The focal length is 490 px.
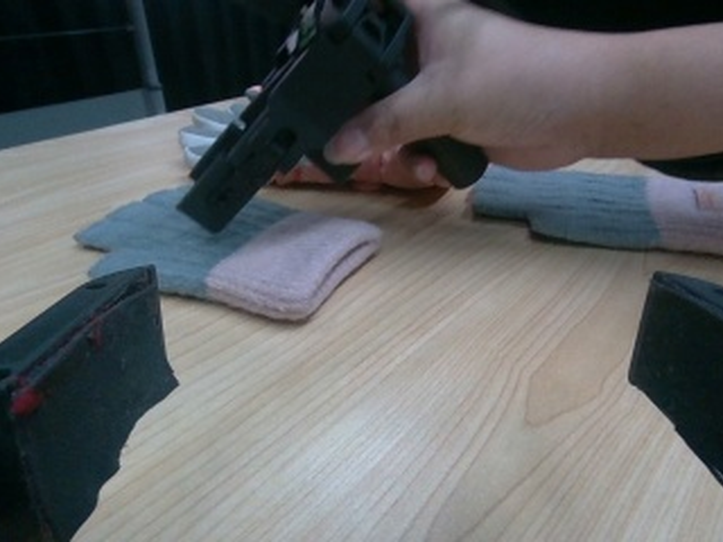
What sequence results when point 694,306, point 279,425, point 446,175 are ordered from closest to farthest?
point 694,306, point 279,425, point 446,175

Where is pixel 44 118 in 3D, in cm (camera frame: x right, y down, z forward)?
(-87.2, -41.9, 132.2)

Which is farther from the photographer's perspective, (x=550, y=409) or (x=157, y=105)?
(x=157, y=105)

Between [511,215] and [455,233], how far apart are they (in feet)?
0.129

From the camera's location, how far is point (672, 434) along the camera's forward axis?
16.4 cm

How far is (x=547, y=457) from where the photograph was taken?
156 mm

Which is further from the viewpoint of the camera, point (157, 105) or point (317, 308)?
point (157, 105)

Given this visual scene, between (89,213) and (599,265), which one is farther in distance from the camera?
(89,213)

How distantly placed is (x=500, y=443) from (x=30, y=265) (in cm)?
24.7

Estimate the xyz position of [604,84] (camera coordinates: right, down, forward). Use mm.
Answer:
(101, -78, 205)

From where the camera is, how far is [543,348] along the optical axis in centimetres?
20.0

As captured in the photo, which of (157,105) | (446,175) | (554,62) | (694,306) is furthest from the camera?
(157,105)

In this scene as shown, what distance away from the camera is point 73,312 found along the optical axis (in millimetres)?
73

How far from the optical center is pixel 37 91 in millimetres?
1267

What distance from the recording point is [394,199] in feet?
1.065

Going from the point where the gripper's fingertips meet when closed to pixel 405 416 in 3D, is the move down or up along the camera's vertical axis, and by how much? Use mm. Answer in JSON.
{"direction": "down", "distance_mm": 43}

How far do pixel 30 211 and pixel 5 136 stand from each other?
4.139 feet

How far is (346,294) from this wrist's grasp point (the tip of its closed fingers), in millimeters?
120

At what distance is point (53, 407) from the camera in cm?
6.3

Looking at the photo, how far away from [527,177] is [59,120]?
1.438 m

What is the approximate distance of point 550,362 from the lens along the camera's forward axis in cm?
19.3

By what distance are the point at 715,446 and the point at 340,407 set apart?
0.118 m

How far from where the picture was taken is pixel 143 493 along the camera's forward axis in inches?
5.68

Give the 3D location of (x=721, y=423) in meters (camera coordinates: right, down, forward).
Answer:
(0.053, 0.023, 0.073)

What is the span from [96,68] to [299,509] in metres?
1.520

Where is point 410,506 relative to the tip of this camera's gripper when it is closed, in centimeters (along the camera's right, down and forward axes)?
(0.7, 6.1, 2.8)

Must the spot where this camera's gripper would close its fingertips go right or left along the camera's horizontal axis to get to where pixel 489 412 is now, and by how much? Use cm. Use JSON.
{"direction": "right", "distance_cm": 3.7}
